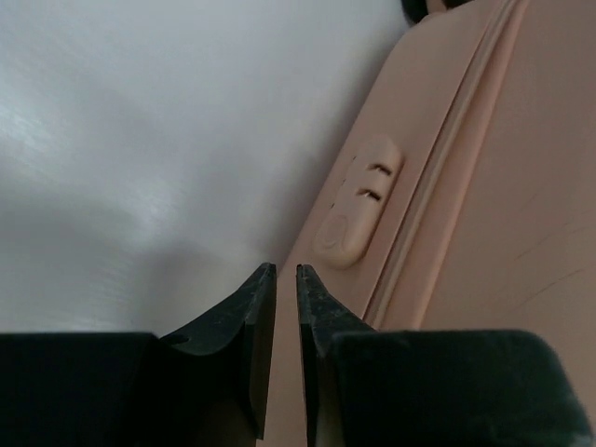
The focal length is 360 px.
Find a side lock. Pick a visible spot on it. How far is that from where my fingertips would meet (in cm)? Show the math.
Where the fingertips would meet: at (284, 265), depth ≈ 14.9 cm
Side lock: at (359, 217), depth ≈ 18.0 cm
Ahead = object depth − fingertip depth = 18.0 − 14.9 = 3.1 cm
Right of the fingertips ≈ 3.6 cm
Down from the fingertips ≈ -2.1 cm
Total distance = √(ahead² + right² + down²) = √(3.1² + 3.6² + (-2.1)²) = 5.2 cm
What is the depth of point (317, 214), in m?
0.23
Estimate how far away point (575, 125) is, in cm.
14.5
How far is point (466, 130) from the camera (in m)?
0.17
